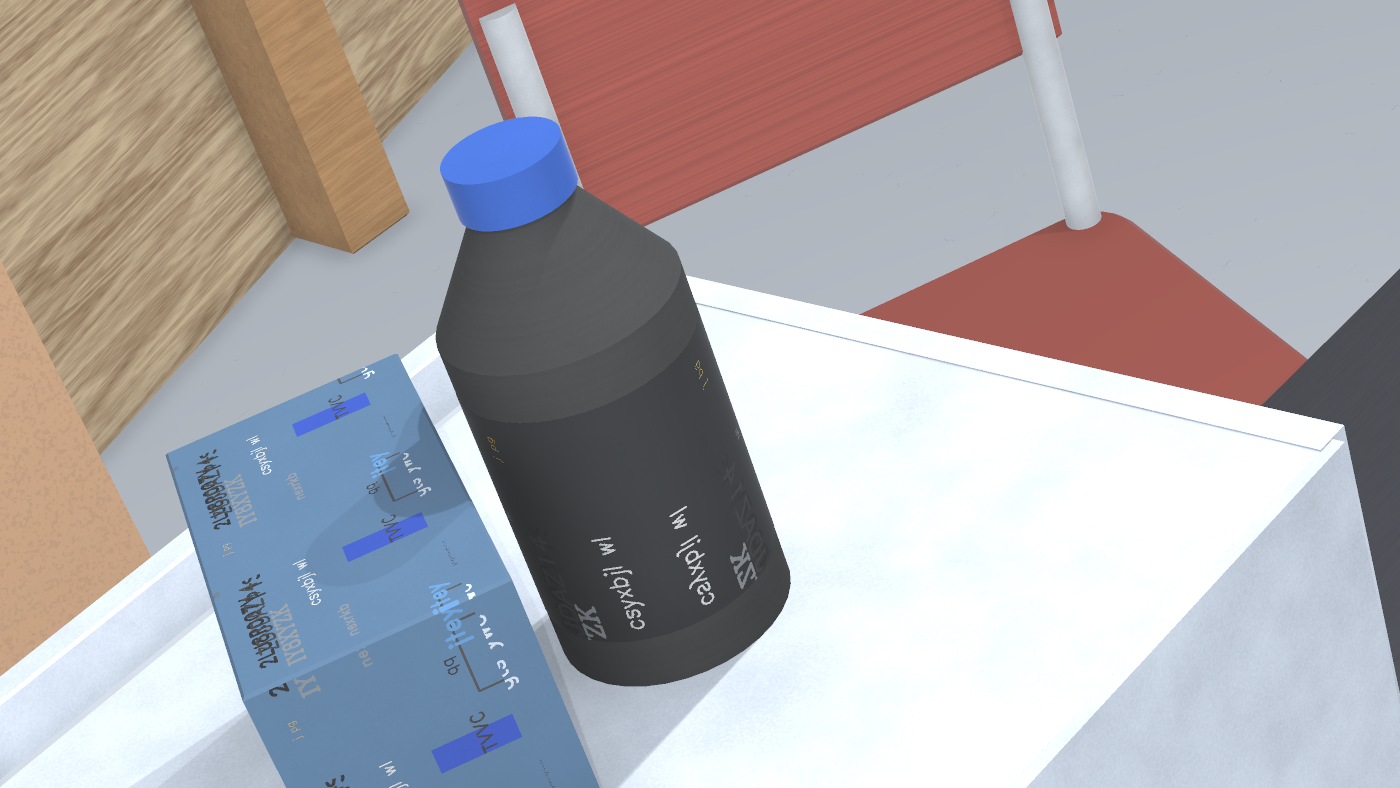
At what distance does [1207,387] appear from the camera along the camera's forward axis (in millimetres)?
1915

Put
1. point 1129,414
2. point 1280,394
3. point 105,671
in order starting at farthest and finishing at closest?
1. point 1280,394
2. point 105,671
3. point 1129,414

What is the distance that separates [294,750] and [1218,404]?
26.3cm

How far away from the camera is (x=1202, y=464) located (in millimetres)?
698

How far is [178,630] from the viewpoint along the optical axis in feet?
2.749

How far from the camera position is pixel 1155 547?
676 mm

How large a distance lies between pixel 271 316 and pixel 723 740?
9.308ft

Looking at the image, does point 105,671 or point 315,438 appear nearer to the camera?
point 315,438

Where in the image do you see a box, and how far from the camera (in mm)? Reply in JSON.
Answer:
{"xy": [370, 599], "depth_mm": 614}

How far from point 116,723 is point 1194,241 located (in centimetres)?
232.3

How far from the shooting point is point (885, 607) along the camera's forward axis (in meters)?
0.688

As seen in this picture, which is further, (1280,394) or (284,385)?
(284,385)

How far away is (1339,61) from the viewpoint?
3.176 meters

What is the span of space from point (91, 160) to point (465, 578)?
275.6 cm

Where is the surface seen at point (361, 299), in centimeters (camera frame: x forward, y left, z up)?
(340.8, 42.3, 11.8)

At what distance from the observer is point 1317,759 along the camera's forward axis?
70.9 centimetres

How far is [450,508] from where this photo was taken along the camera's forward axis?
0.635 metres

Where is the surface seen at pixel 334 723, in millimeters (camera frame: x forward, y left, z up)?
(607, 81, -73)
